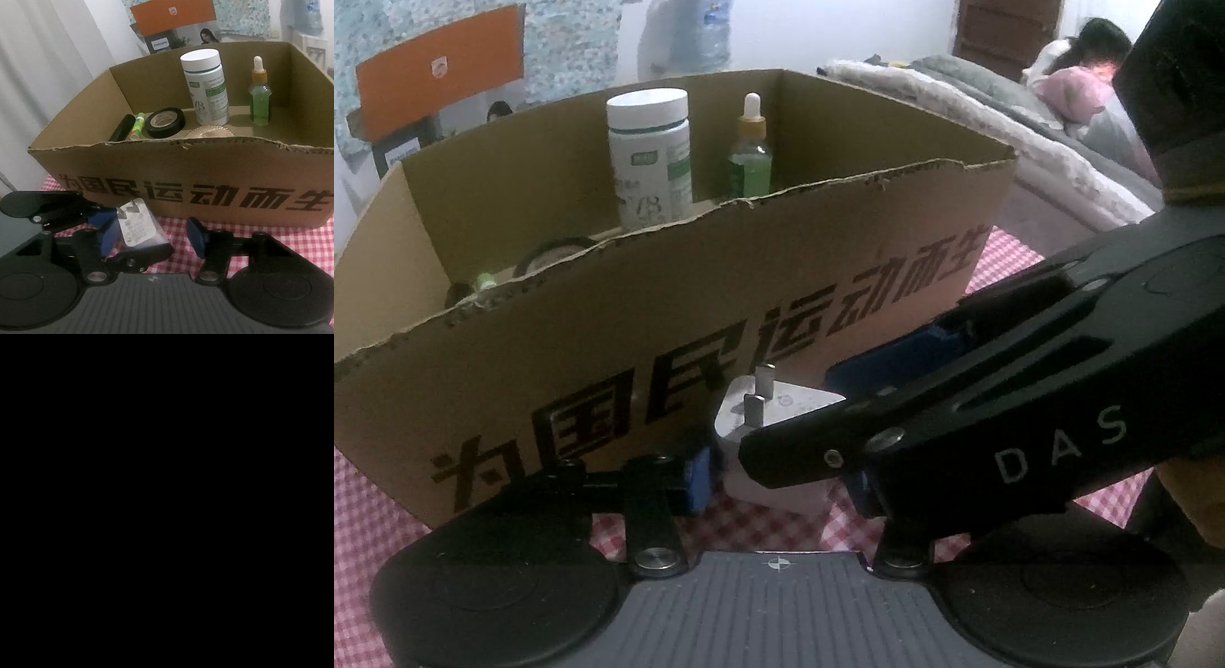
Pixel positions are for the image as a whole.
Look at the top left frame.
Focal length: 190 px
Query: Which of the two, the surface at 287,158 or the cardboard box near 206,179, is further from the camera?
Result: cardboard box near 206,179
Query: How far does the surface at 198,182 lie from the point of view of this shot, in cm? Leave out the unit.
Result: 13.3
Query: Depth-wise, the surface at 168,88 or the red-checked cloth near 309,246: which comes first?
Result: red-checked cloth near 309,246
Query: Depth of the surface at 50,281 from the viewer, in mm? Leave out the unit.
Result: 44
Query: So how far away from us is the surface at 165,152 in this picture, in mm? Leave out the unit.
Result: 117
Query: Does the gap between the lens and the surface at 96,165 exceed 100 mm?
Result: yep
